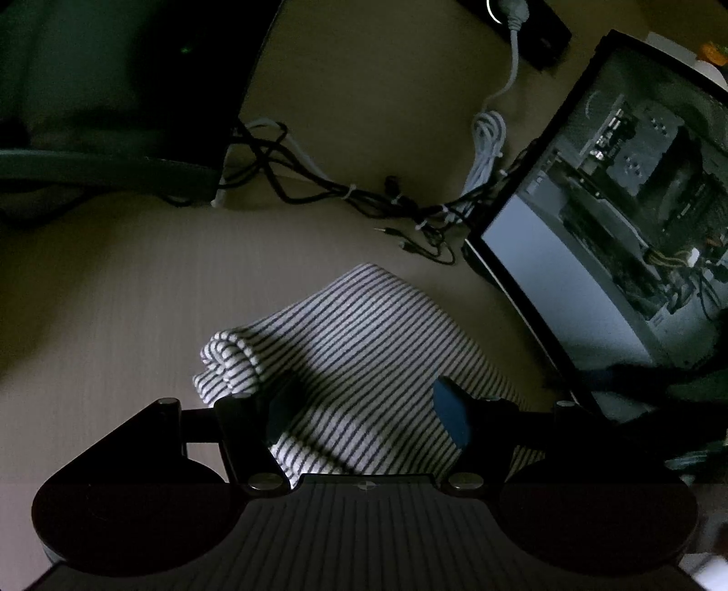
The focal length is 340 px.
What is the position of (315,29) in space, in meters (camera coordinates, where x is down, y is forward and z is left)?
(-0.264, 0.251, 0.047)

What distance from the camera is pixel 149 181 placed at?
13.4cm

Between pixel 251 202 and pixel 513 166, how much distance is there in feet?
1.20

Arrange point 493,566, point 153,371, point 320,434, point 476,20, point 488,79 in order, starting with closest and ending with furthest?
point 493,566, point 320,434, point 153,371, point 476,20, point 488,79

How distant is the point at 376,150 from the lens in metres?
0.39

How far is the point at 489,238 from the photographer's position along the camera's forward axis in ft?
1.46

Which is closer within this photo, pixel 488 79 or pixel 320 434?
pixel 320 434

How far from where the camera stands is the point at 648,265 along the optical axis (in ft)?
0.95

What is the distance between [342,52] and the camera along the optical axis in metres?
0.28

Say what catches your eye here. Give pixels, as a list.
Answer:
- folded grey-and-white striped knit garment (355, 336)

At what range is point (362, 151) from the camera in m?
0.38

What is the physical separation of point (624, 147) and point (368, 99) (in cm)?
30.7

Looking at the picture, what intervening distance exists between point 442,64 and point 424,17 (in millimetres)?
66

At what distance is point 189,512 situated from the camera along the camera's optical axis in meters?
0.05

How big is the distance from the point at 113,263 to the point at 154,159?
11.2 centimetres

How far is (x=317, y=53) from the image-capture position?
0.27m

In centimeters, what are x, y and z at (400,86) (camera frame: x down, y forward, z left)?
(-24.4, 32.9, -4.1)
